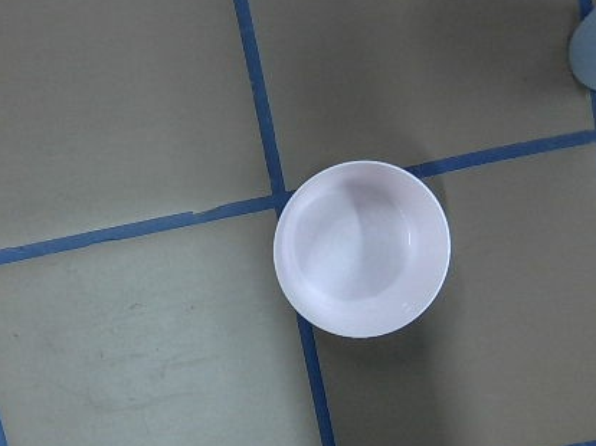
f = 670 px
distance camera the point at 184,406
49.2 cm.
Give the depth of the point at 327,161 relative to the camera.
48.6 cm.
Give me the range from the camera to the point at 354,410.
50.3 cm.
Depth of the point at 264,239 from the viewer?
48.7 cm.
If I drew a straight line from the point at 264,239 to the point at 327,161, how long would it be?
7.3 cm.
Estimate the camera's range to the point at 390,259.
49.1 cm.
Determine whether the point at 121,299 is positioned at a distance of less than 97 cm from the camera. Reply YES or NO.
YES.
